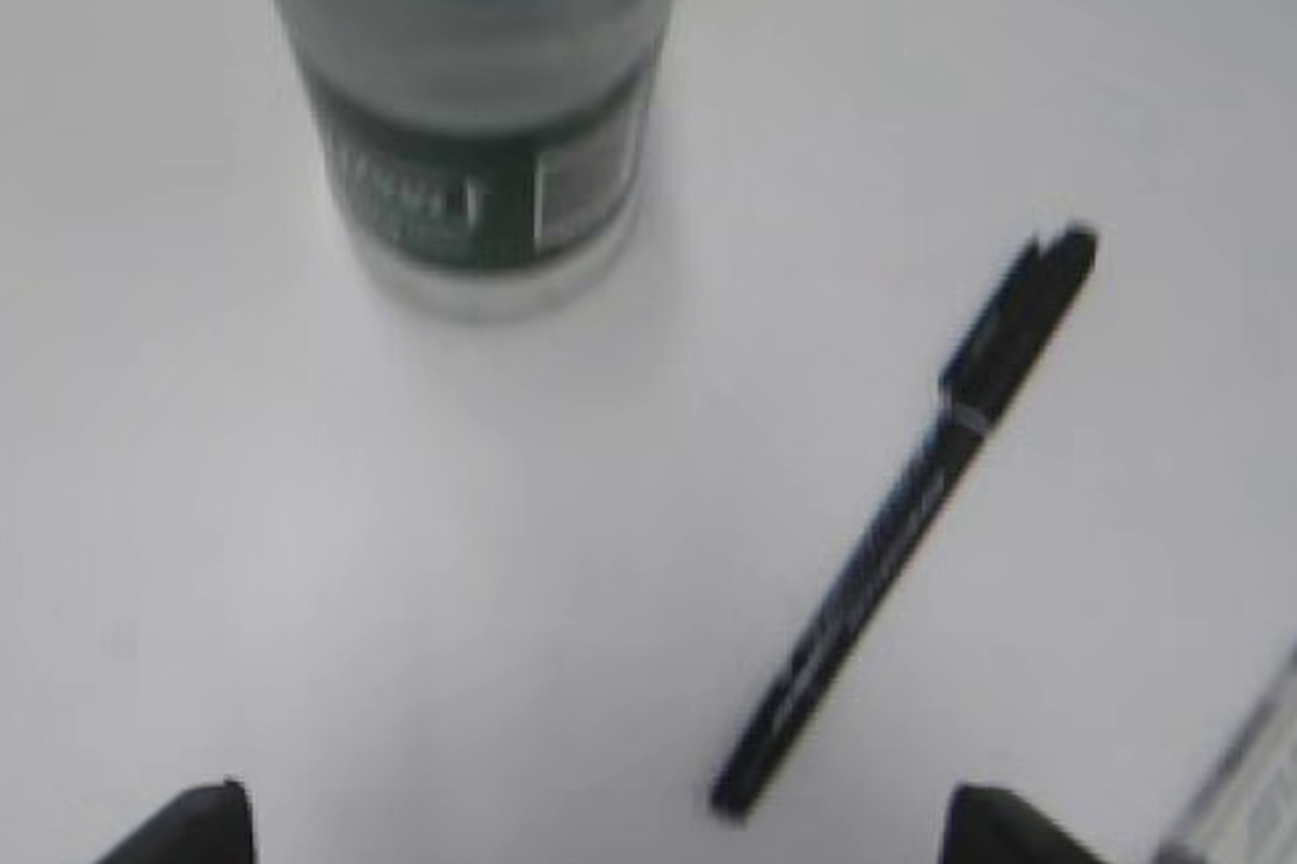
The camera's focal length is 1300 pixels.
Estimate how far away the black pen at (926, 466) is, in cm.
24.9
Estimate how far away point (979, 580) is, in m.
0.248
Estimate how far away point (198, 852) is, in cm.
10.3
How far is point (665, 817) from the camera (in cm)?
23.6
